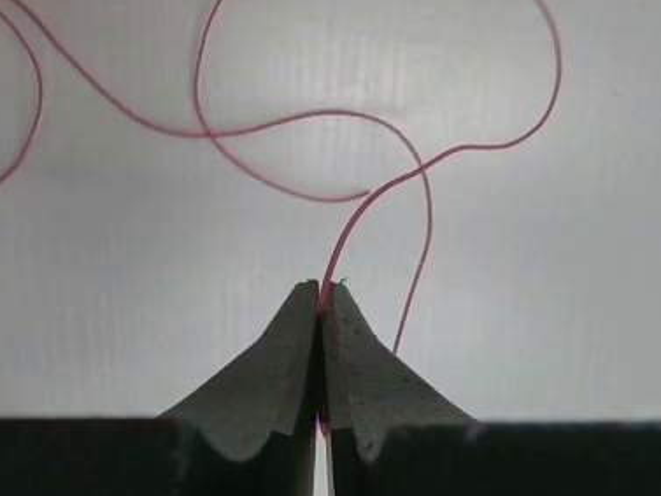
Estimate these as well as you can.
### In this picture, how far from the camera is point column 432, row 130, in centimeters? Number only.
24.6

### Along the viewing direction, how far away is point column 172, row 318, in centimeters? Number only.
24.9

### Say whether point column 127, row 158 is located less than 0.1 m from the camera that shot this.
nope

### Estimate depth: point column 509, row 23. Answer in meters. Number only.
0.241

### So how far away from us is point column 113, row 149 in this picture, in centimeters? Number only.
23.0

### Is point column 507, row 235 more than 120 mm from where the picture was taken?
yep

